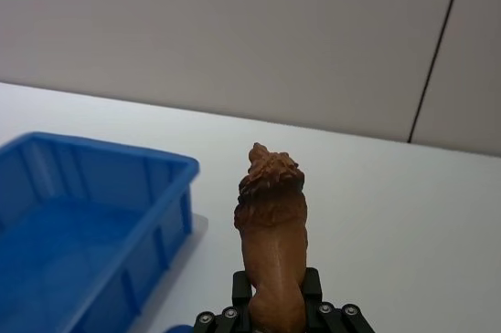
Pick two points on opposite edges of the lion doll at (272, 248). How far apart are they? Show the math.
Physical size ≈ 2.9 cm
Opposite edges: (241, 249), (306, 247)
Size in the image = sqrt((306 - 241)^2 + (249 - 247)^2) = 65 px
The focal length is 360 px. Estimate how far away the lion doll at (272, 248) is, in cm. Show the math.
Distance from the camera = focal length * physical size / size in the image = 360 * 2.9 / 65 = 16.1 cm
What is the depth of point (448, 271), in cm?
33.0
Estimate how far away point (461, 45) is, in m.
0.441
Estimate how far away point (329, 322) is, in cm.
14.2
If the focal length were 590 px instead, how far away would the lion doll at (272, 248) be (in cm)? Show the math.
Distance from the camera = focal length * physical size / size in the image = 590 * 2.9 / 65 = 26.3 cm
